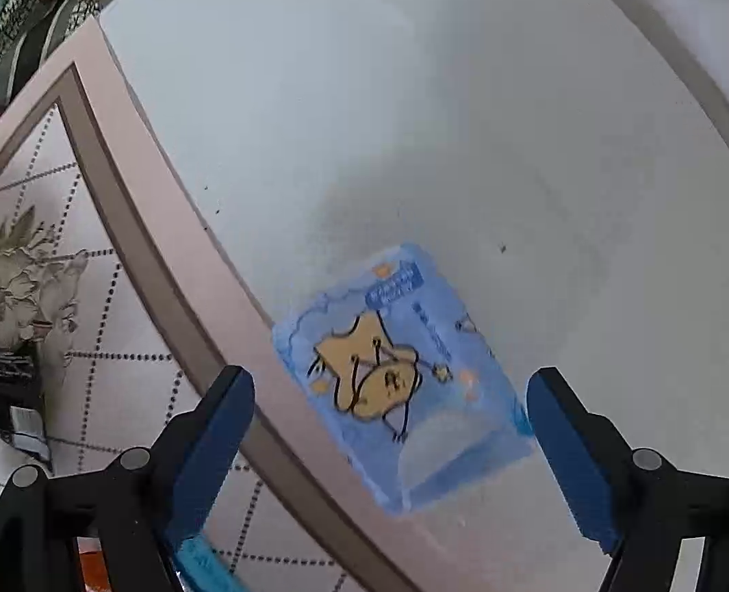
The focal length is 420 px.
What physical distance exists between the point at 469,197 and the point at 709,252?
0.124 m

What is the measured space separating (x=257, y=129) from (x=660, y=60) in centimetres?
20.5

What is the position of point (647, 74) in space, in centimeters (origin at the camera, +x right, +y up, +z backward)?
(13.8, 10.6, -15.1)

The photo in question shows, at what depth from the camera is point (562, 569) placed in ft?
0.523

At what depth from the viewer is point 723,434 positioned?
0.491 feet

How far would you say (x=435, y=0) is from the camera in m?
0.161

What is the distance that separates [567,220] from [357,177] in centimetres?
8.9

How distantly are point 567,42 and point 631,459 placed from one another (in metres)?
0.180

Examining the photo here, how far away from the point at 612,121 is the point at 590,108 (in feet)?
0.041

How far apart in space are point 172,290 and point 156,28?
146 millimetres

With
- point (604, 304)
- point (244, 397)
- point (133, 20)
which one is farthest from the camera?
point (133, 20)

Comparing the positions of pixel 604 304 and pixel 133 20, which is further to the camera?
pixel 133 20

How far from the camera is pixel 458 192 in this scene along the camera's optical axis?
0.532ft

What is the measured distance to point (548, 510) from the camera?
160 millimetres

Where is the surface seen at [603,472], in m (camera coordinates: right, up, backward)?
(0.045, -0.035, -0.067)

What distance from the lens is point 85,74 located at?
0.601 feet

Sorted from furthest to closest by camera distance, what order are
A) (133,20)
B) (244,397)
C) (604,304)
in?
(133,20) → (604,304) → (244,397)

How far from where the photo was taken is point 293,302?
17.0 centimetres

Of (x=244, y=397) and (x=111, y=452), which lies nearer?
(x=244, y=397)

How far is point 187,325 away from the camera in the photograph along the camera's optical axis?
175mm

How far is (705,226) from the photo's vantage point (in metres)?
0.150

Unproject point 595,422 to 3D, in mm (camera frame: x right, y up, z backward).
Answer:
(50, -29, -79)
